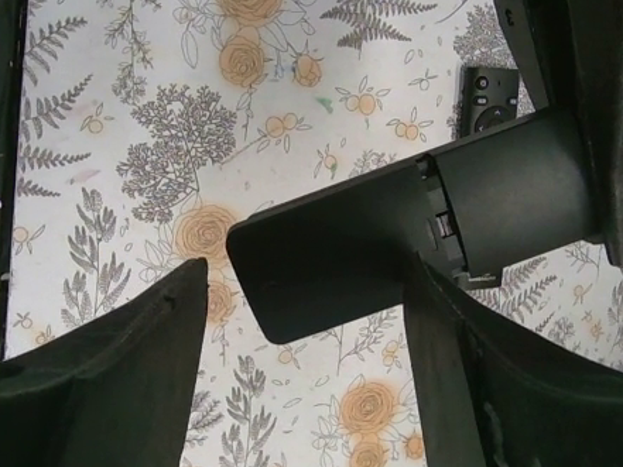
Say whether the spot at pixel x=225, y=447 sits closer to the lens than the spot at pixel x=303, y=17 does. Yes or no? No.
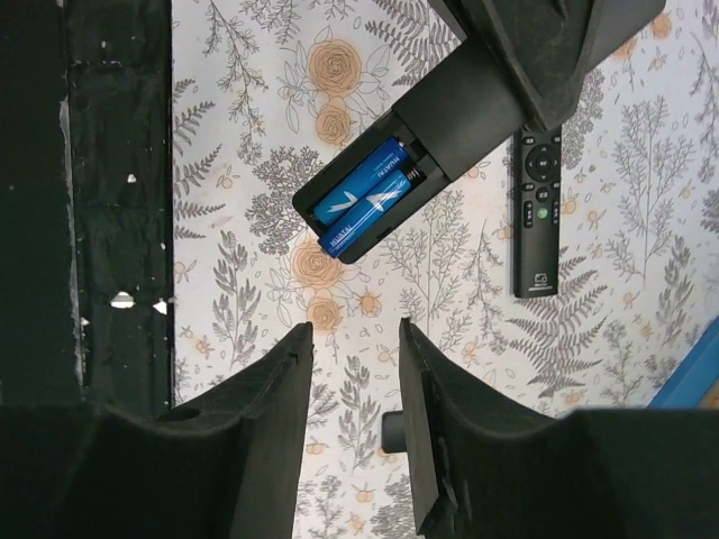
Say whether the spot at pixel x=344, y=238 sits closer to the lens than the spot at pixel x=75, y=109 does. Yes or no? Yes.
